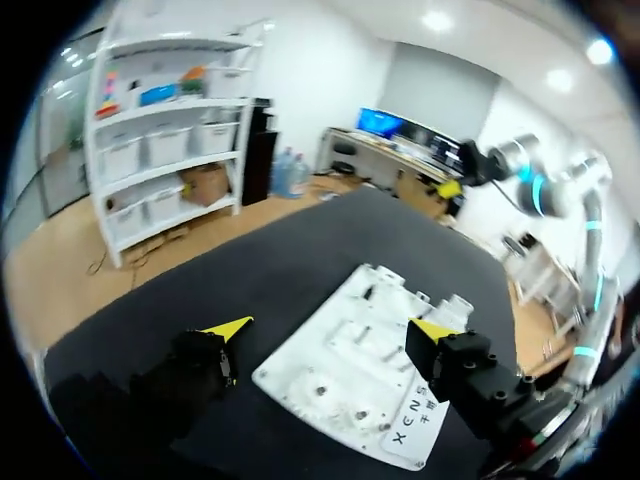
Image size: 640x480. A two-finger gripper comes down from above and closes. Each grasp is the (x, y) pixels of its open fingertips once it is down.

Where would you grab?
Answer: [[354, 296], [373, 304]]

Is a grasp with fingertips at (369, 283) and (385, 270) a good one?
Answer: Yes

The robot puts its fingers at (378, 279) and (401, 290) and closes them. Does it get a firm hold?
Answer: No

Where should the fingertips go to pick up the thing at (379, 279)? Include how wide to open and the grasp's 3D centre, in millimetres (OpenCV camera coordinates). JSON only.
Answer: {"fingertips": [[371, 271], [401, 293]], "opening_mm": 73, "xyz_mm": [107, 72, 384]}

